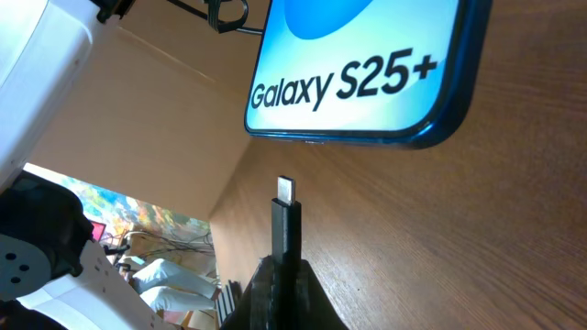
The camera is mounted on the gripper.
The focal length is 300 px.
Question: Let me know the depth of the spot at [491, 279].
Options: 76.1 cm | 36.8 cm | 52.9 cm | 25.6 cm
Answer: 25.6 cm

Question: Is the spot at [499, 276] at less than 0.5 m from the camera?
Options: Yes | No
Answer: Yes

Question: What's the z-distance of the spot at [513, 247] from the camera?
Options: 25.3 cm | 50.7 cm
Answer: 25.3 cm

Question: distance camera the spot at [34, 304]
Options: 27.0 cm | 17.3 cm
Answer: 27.0 cm

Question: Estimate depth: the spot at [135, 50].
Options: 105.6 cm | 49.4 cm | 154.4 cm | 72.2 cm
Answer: 72.2 cm

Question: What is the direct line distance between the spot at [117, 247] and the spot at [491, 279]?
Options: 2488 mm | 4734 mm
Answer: 2488 mm

